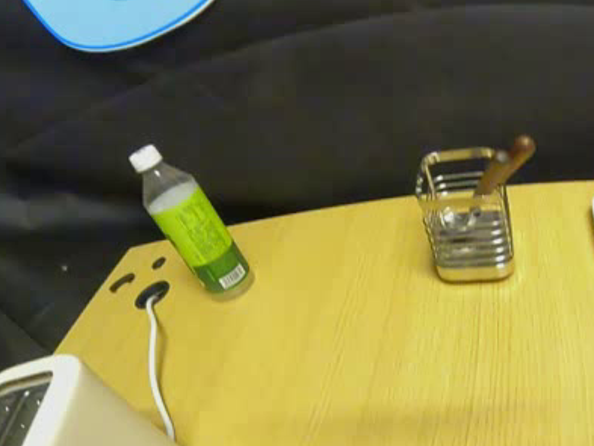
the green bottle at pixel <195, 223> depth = 20.4 in
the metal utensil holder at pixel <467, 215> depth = 16.3 in
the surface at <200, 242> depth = 20.8 in
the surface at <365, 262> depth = 21.4 in
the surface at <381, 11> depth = 21.0 in
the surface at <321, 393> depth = 14.9 in
